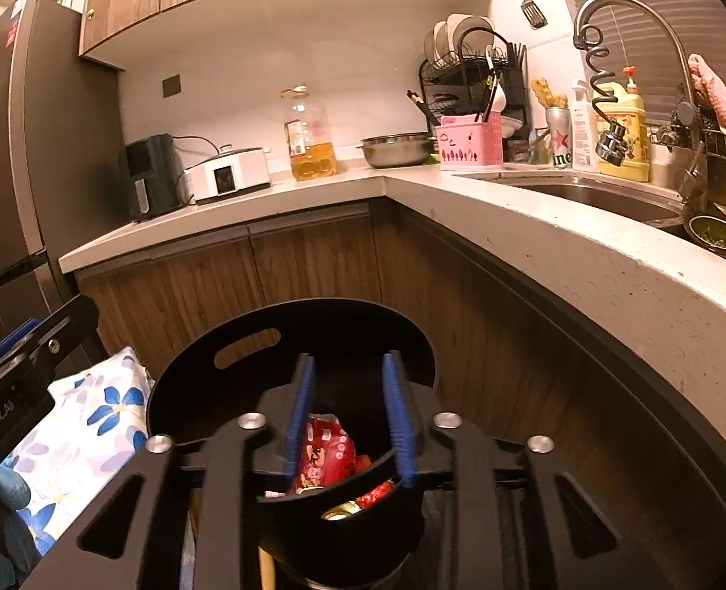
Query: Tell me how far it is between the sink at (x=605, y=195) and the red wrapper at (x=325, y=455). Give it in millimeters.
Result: About 725 mm
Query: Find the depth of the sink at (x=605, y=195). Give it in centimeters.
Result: About 50.9 cm
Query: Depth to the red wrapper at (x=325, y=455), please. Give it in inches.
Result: About 12.5 in
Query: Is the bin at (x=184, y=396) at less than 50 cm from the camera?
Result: Yes
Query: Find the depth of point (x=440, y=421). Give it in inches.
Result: About 3.2 in
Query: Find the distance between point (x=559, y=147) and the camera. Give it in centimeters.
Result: About 66.8 cm
